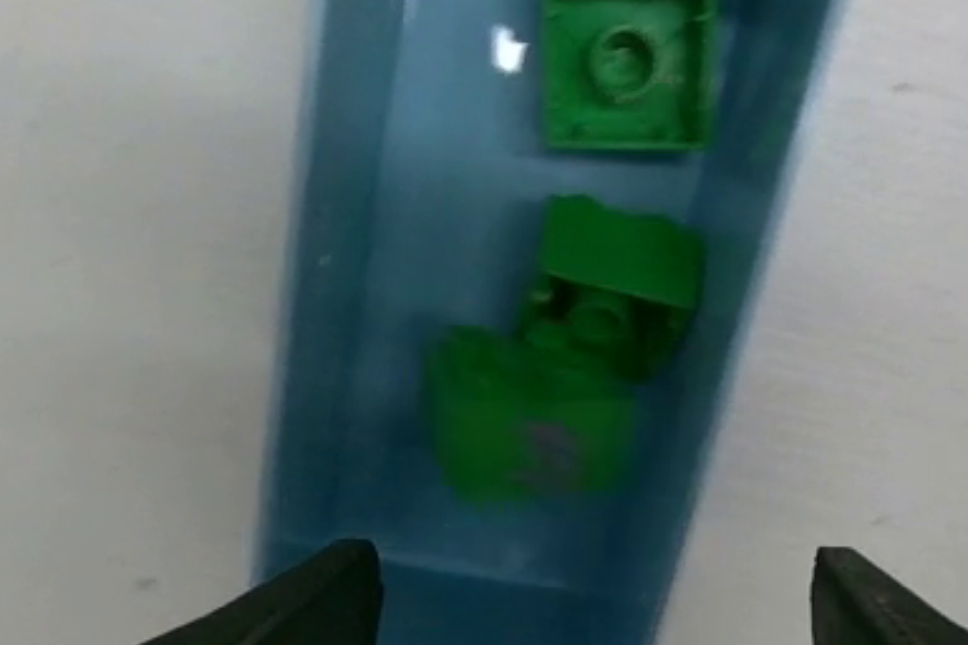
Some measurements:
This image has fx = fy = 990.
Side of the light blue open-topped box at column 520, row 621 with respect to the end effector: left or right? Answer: left
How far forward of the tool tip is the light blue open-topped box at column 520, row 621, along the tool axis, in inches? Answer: 1.5
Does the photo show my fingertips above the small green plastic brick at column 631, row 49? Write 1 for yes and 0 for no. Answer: 0
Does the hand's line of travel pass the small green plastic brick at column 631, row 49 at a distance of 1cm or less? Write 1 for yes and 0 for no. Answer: 0
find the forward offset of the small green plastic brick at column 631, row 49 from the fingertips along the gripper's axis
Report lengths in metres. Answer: 0.102
